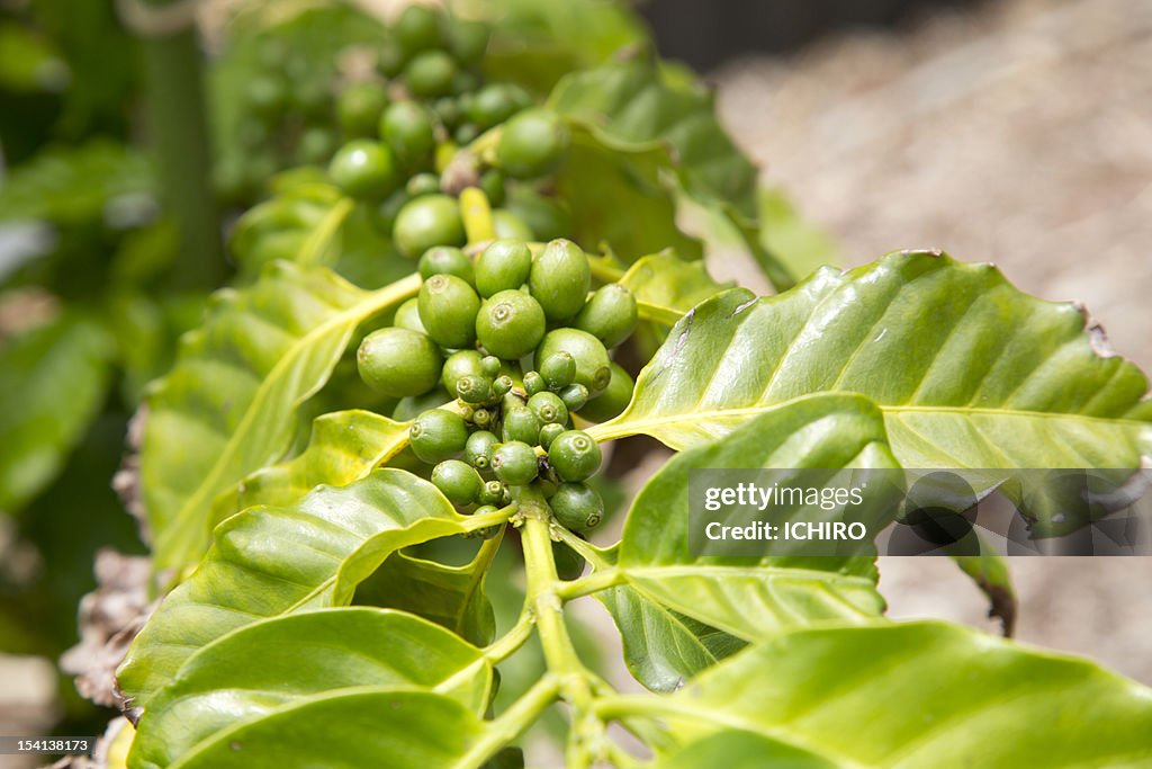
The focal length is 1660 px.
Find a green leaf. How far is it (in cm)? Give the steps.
Pixel: (288, 565)
Endpoints: (118, 672), (433, 489)
Size in pixels = sqrt((433 - 118)^2 + (672 - 489)^2) = 364 px
Physical size: about 5.5 cm
Depth = focal length * physical size / size in pixels = 1660 * 5.5 / 364 = 25.1 cm
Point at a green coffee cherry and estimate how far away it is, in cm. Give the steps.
Pixel: (398, 363)
Endpoints: (356, 355), (439, 369)
Size in pixels = sqrt((439 - 356)^2 + (369 - 355)^2) = 84 px
Physical size: about 1.4 cm
Depth = focal length * physical size / size in pixels = 1660 * 1.4 / 84 = 27.7 cm
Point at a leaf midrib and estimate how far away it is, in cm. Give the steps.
Pixel: (264, 394)
Endpoints: (155, 551), (414, 275)
Size in pixels = sqrt((414 - 155)^2 + (551 - 275)^2) = 378 px
Physical size: about 7.0 cm
Depth = focal length * physical size / size in pixels = 1660 * 7.0 / 378 = 30.7 cm
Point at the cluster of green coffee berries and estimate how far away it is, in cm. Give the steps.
Pixel: (507, 374)
Endpoints: (484, 249), (565, 526)
Size in pixels = sqrt((565 - 484)^2 + (526 - 249)^2) = 289 px
Physical size: about 4.6 cm
Depth = focal length * physical size / size in pixels = 1660 * 4.6 / 289 = 26.4 cm
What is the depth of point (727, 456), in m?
0.235
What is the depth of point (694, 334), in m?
0.263
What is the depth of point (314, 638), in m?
0.230
